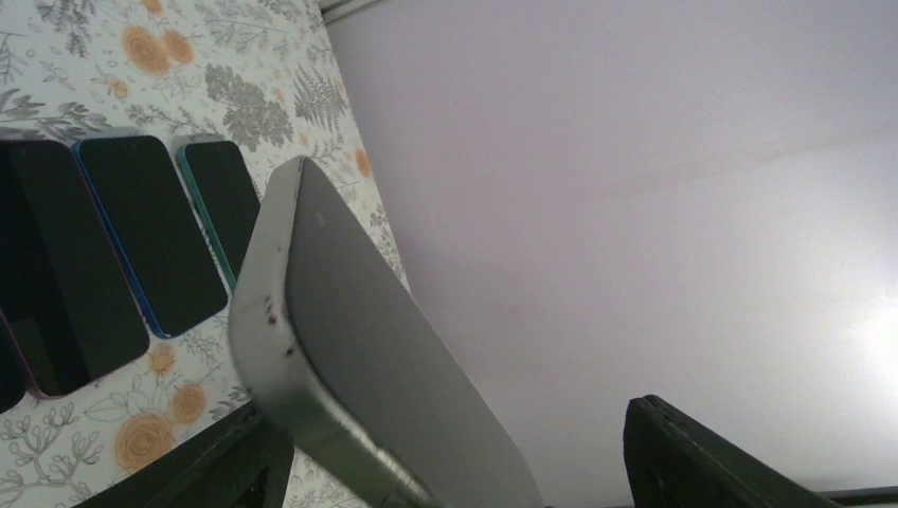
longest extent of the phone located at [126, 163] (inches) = 5.7
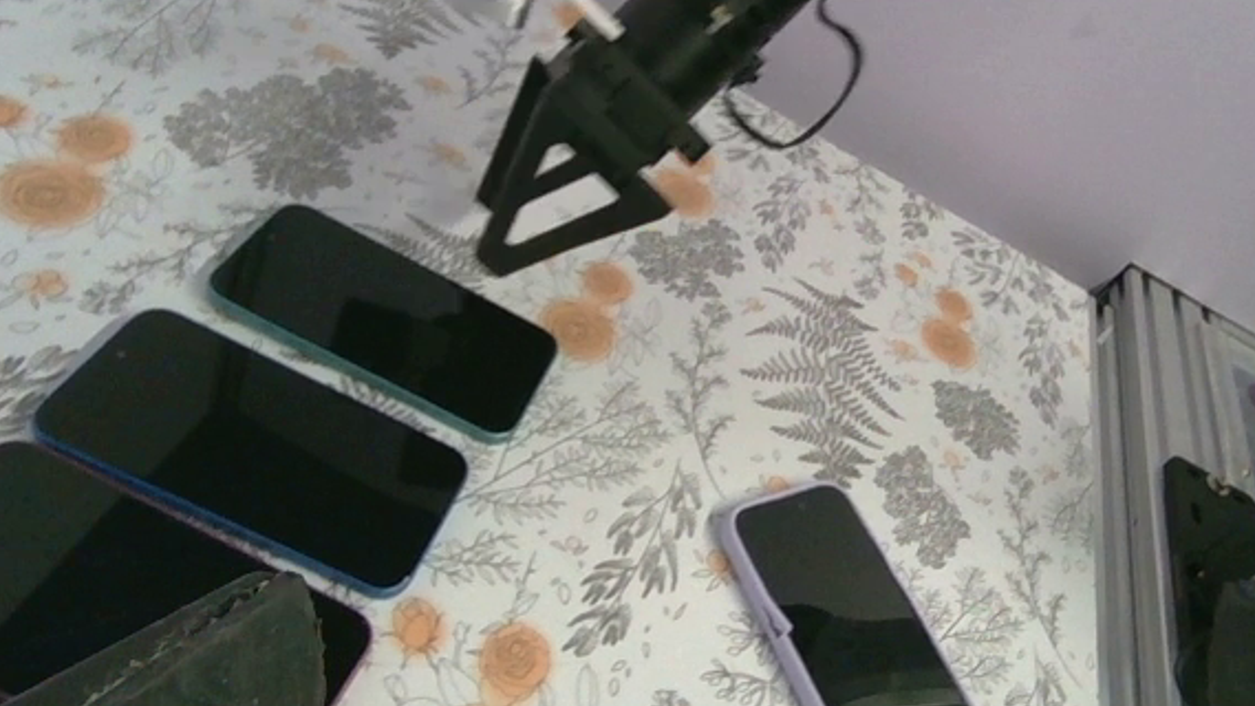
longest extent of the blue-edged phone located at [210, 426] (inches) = 5.7
